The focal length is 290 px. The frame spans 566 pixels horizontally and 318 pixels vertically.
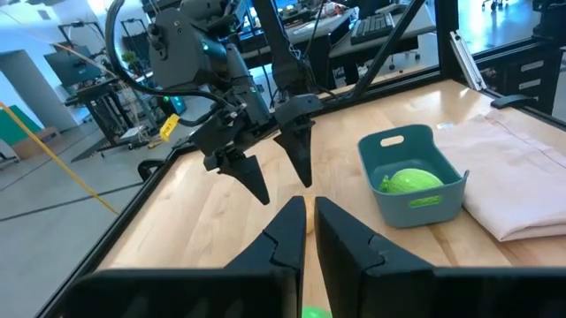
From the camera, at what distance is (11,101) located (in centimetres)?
450.2

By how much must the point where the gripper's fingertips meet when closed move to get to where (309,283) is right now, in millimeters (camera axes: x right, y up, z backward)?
(17, -113, -200)

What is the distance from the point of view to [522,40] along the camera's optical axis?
0.67 meters

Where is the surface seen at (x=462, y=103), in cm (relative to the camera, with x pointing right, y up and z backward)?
(34.7, 11.4, -55.5)

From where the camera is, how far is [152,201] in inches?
23.47

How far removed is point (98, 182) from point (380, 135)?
360.7 cm

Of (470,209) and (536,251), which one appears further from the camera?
(470,209)

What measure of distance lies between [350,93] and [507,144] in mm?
392

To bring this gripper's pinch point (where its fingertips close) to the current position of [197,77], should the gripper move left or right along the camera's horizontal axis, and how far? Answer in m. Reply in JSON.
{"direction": "left", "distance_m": 0.096}

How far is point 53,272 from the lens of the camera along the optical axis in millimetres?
1944

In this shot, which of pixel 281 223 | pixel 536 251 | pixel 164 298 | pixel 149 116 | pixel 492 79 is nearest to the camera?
pixel 164 298

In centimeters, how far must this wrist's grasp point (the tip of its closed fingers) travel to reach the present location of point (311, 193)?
34.5

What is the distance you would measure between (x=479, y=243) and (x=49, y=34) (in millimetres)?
5875

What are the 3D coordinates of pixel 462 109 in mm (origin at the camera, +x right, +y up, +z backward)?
(334, 99, -534)

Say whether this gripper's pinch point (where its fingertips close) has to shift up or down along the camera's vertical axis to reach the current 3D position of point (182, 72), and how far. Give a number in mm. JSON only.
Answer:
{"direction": "up", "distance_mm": 106}

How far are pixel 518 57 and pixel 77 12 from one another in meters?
5.48

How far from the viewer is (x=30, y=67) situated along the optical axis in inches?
177.84

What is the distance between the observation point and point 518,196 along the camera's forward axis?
304mm

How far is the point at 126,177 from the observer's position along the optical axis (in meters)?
3.12

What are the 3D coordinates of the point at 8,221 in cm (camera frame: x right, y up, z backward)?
(-295.9, -63.5, -303.1)

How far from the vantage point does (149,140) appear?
377.0cm

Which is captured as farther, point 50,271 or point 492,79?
point 50,271

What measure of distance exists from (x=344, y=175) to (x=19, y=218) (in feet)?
12.86

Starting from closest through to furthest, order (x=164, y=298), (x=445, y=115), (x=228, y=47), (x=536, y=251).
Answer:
1. (x=164, y=298)
2. (x=536, y=251)
3. (x=228, y=47)
4. (x=445, y=115)

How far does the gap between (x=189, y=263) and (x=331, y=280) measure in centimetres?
36.2

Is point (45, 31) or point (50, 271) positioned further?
point (45, 31)

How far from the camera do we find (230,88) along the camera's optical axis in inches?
13.44
